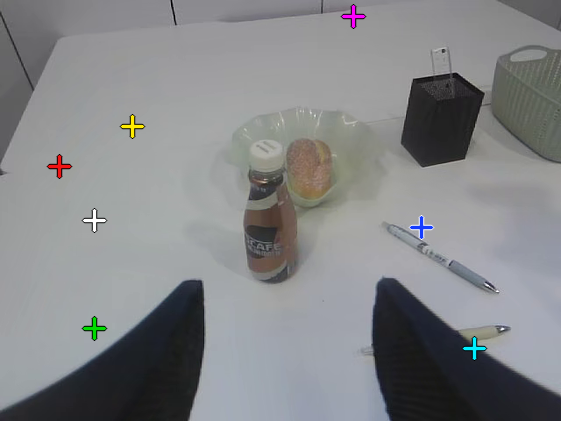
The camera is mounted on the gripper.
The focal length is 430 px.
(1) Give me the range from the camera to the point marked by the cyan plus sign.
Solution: around 8.2 cm
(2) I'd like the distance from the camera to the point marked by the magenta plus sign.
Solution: around 117.2 cm
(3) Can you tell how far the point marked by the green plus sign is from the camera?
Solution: around 44.6 cm
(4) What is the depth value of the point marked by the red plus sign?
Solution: around 67.1 cm
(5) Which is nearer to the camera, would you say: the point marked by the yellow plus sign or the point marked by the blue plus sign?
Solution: the point marked by the blue plus sign
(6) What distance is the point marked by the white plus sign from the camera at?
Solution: around 57.4 cm
